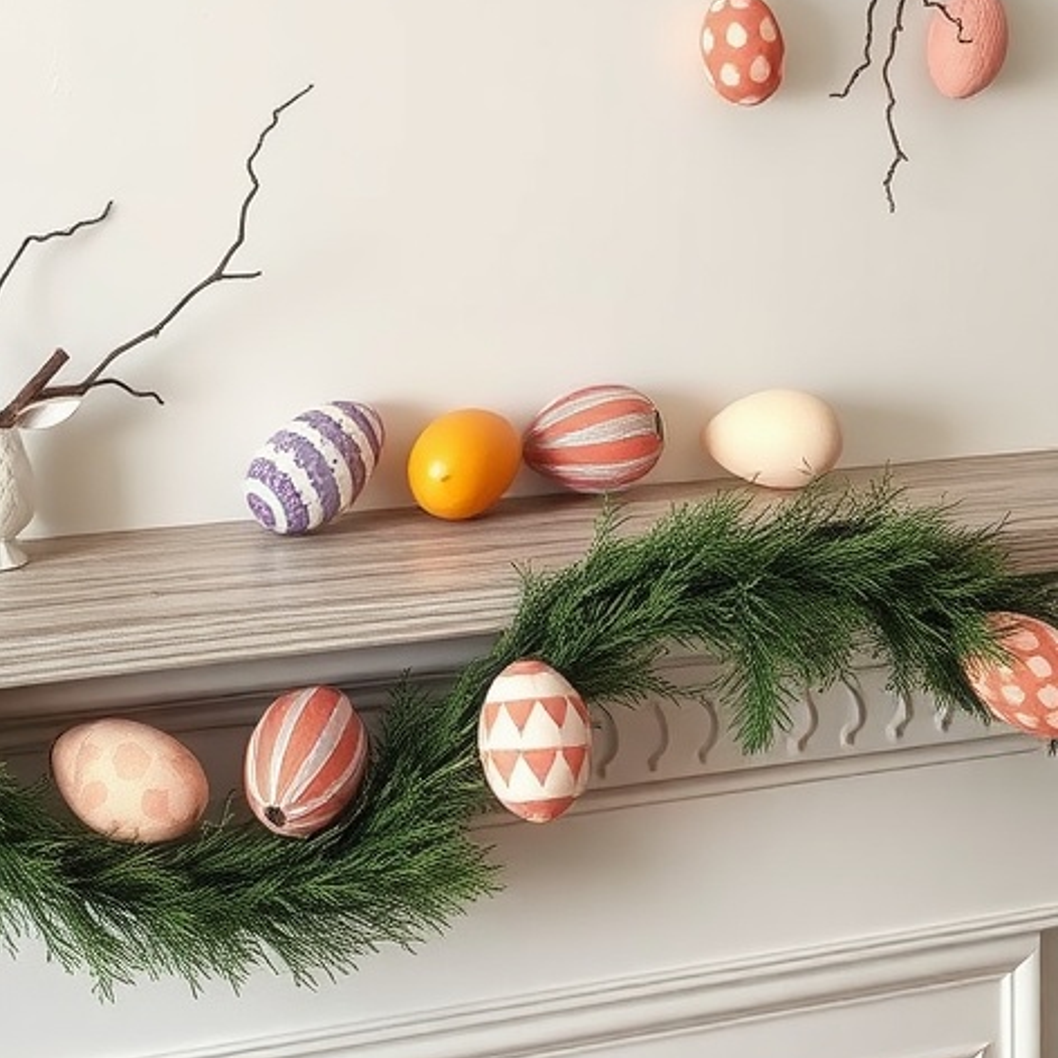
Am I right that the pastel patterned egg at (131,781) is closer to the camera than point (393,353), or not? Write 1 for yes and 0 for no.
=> 1
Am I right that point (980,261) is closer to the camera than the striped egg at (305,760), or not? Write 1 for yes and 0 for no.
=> 0
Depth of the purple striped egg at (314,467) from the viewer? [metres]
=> 1.501 metres.
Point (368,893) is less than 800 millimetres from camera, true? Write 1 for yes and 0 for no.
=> 0
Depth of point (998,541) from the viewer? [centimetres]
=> 151.8 centimetres.
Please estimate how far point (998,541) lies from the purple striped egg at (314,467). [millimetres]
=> 325 millimetres.
